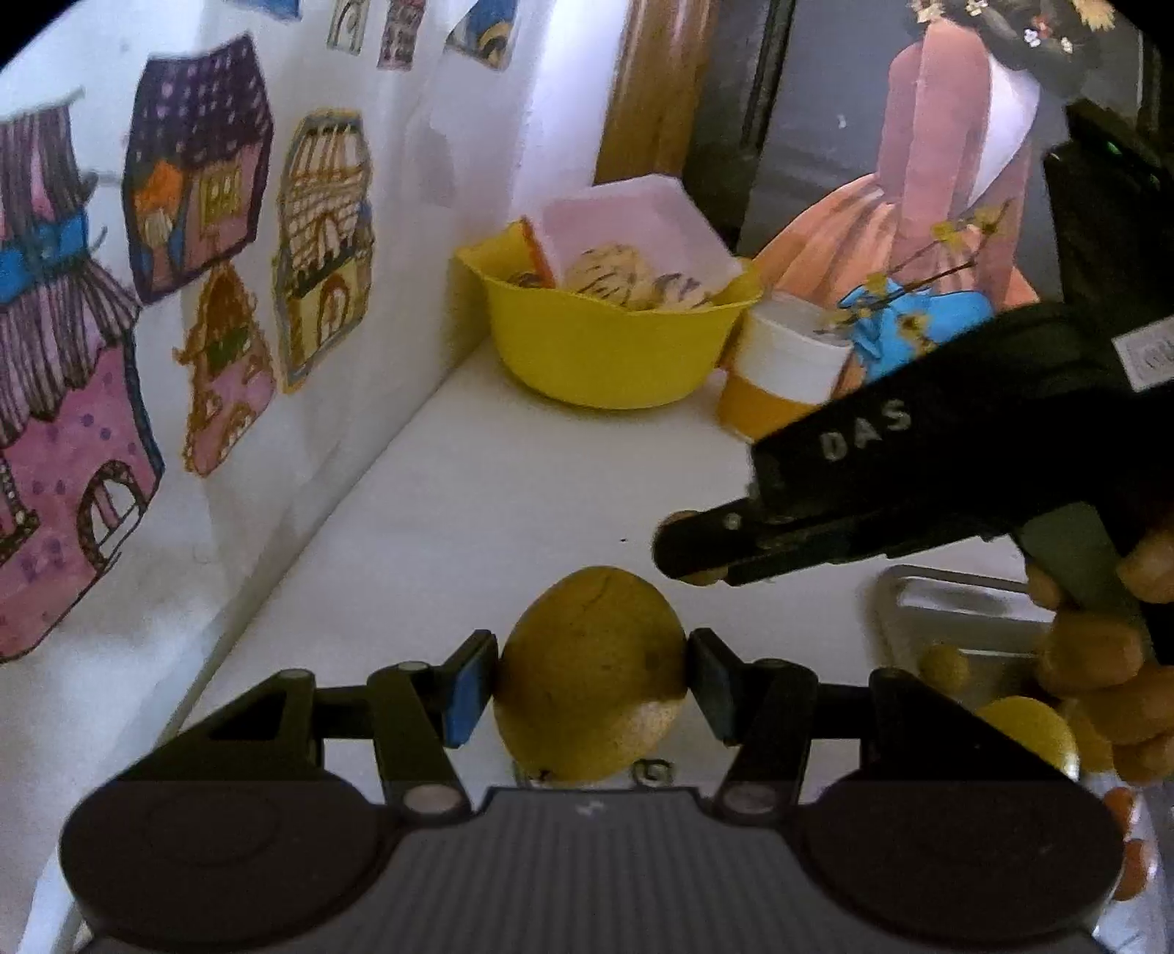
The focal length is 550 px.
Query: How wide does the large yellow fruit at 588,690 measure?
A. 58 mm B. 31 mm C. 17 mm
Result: A
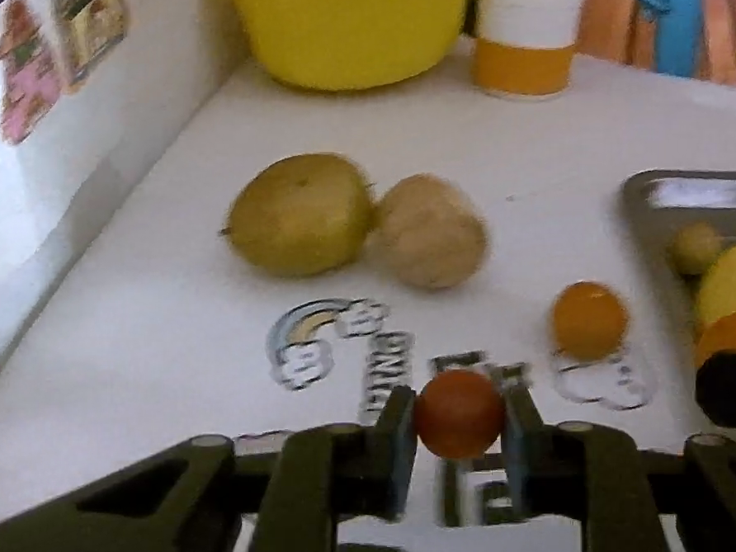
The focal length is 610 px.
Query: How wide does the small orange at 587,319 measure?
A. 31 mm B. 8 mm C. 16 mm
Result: A
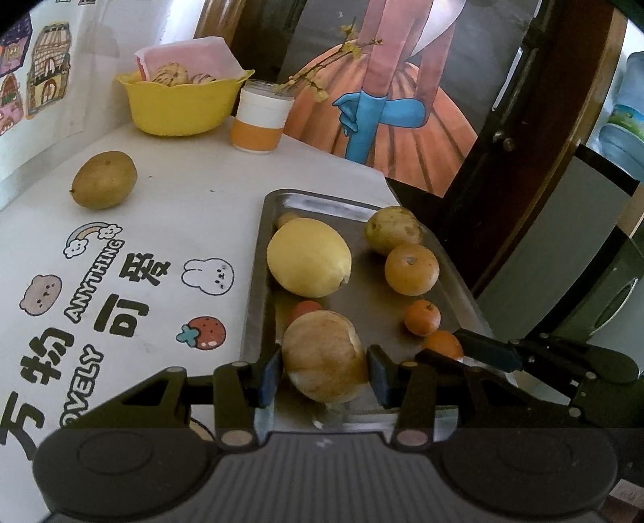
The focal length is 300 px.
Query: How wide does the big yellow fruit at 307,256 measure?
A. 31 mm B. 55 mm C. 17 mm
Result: B
